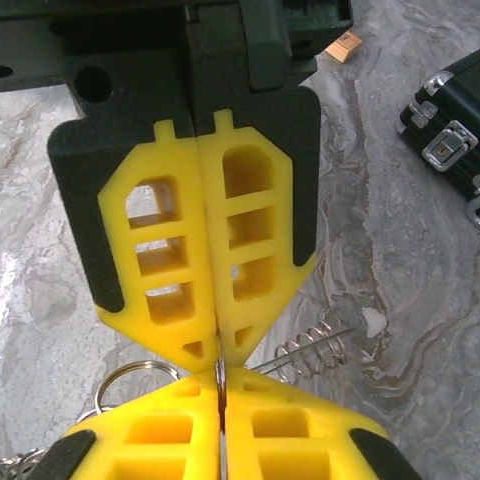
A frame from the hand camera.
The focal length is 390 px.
(1) Up or down from the gripper's aim in the wrist cam: how far to the small wooden block at (x=342, y=49)?
Solution: 7.9cm up.
(2) 40cm forward along the gripper axis — would that still leave it short of the black case at (x=469, y=122)?
Solution: Nope.
(3) Relative to the gripper's current aim, how far over and up or down is the black case at (x=469, y=122)?
Solution: 19.5cm right; 2.7cm up.
